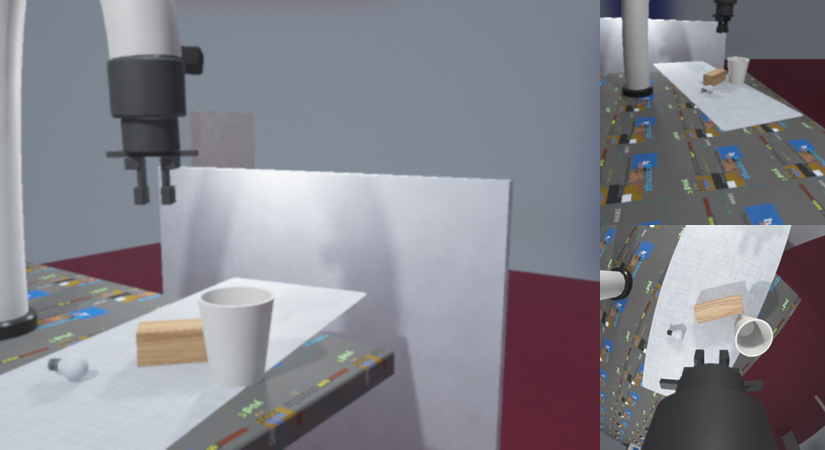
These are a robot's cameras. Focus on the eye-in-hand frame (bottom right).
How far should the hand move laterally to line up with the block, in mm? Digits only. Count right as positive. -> +14
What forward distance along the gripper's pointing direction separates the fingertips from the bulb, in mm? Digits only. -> 151
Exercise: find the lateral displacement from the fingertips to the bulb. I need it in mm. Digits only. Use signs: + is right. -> -85
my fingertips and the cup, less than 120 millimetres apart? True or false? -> false
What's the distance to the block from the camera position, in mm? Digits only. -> 271
